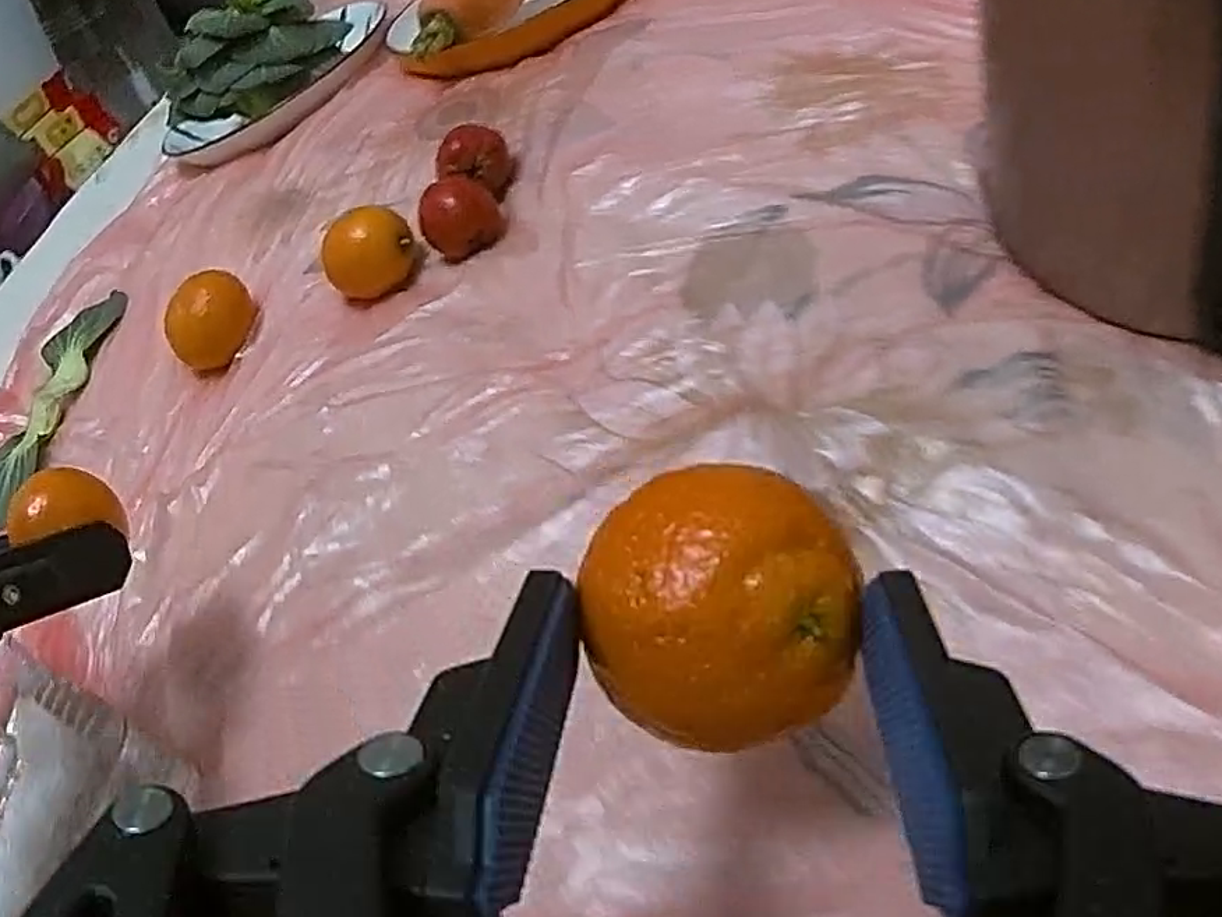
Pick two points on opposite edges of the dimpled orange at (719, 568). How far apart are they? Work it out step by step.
Actual size ≈ 4.3 cm
Edges: (719, 464), (719, 753)
Size in the image = 753 - 464 = 289 px
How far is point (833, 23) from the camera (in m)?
0.373
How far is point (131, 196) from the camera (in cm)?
52.7
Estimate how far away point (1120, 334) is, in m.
0.235
